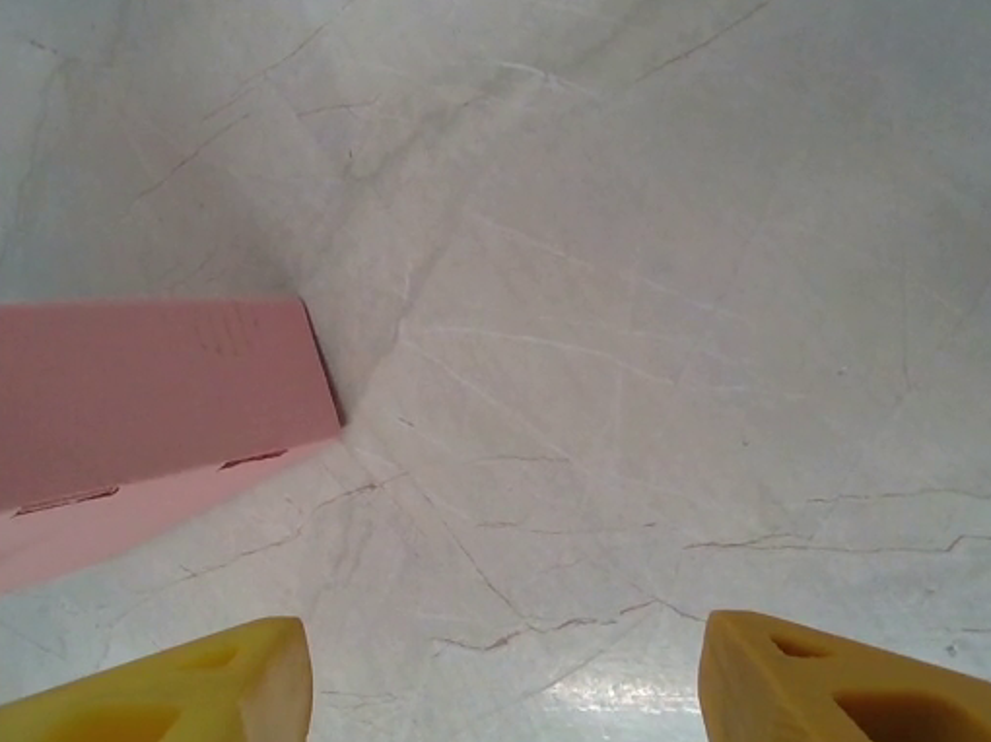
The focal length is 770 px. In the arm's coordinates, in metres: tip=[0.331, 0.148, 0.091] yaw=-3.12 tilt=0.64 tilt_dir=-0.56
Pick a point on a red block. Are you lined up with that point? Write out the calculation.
Red block: at (53, 436)
Spot straight below the gripper: (701, 495)
Offset right in the image ≈ -0.100 m
Offset up in the image ≈ 0.017 m
Image right, in the arm's axes = (cos(yaw), sin(yaw)) = (cos(-3.12), sin(-3.12)) = (-1.000, -0.022)
Image up, in the arm's axes = (-sin(yaw), cos(yaw)) = (0.022, -1.000)
Move = offset right · image right + offset up · image up = -0.100 · (-1.000, -0.022) + 0.017 · (0.022, -1.000) = (0.100, -0.015) m
Goal = tip + move = (0.331, 0.148) + (0.100, -0.015) = (0.431, 0.133) m
Distance to move = √(0.100² + (-0.015)²) = 0.101 m
Lined up (within 0.02 m)? 0.101 ≥ 0.02, so no
